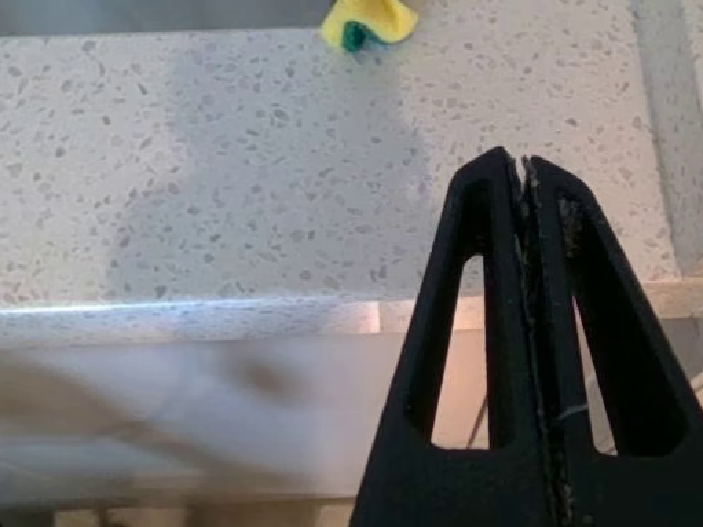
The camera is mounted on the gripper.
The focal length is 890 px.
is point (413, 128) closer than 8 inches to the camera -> no
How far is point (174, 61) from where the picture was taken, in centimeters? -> Roughly 32.2 centimeters from the viewpoint.
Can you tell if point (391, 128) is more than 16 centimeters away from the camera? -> yes
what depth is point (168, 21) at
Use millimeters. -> Depth: 581 millimeters.
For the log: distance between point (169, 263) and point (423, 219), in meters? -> Around 0.084 meters.
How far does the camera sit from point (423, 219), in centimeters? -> Approximately 29.4 centimeters.
